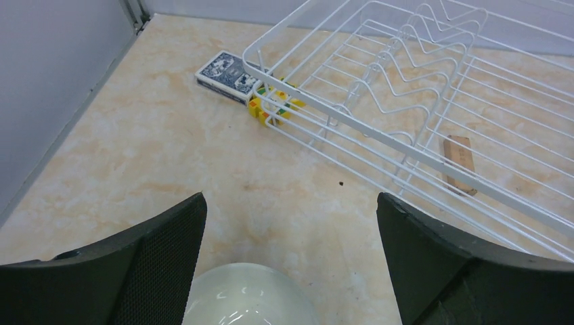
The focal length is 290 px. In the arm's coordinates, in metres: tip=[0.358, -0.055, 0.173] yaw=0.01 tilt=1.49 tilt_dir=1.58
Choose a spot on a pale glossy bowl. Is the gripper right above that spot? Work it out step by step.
Pale glossy bowl: at (247, 301)
Spot straight below the gripper: (286, 278)
Gap right in the image ≈ -0.030 m
Gap up in the image ≈ -0.029 m
Image right, in the arm's axes = (cos(yaw), sin(yaw)) = (cos(0.01), sin(0.01)) = (1.000, 0.010)
Image up, in the arm's axes = (-sin(yaw), cos(yaw)) = (-0.010, 1.000)
Move = gap right × image right + gap up × image up = -0.030 × (1.000, 0.010) + (-0.029) × (-0.010, 1.000) = (-0.030, -0.029) m
New position = tip + move = (0.358, -0.055) + (-0.030, -0.029) = (0.328, -0.084) m
Length of the move = √((-0.030)² + (-0.029)²) = 0.042 m
Lined up (within 0.02 m)? 0.042 ≥ 0.02, so no
